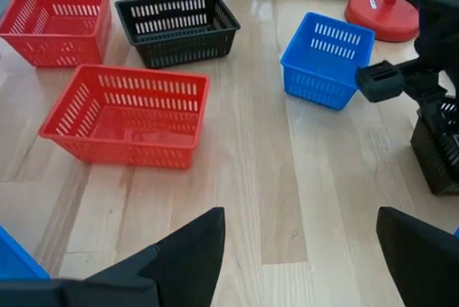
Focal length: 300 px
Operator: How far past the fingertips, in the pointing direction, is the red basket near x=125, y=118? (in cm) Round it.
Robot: 28
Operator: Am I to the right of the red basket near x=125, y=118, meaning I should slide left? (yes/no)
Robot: yes
